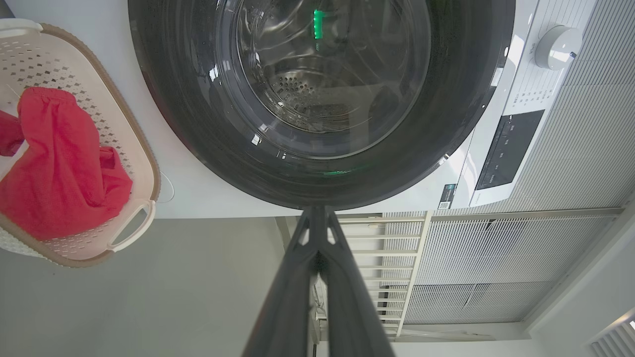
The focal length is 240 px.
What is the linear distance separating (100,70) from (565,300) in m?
3.383

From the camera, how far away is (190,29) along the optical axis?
30.8 centimetres

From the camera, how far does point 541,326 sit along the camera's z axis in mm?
2401

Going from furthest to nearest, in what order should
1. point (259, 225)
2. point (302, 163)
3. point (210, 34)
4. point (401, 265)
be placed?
point (401, 265), point (259, 225), point (302, 163), point (210, 34)

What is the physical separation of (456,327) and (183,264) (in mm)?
3158

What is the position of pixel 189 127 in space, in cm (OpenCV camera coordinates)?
(-21.1, -10.5, 38.5)

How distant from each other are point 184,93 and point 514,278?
9.654 ft

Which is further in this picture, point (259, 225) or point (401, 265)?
point (401, 265)

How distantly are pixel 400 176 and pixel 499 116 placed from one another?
190mm

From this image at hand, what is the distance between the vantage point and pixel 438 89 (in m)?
0.346

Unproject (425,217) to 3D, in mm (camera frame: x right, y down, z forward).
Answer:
(777, 189, 1762)

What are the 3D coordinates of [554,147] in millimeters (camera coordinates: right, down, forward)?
(1483, -282, 1467)

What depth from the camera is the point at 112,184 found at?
406 millimetres

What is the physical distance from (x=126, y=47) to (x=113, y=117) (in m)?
0.123

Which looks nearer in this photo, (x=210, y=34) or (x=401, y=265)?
(x=210, y=34)

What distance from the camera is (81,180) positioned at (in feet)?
1.093

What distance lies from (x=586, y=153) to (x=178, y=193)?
2243 millimetres

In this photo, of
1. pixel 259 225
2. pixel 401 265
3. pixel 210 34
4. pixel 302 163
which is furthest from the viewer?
pixel 401 265

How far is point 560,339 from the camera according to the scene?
216.7 centimetres

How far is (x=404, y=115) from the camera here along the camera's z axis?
1.255ft

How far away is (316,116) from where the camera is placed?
43.1 centimetres

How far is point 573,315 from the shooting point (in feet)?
6.737

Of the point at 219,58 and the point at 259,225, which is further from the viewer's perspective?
the point at 259,225
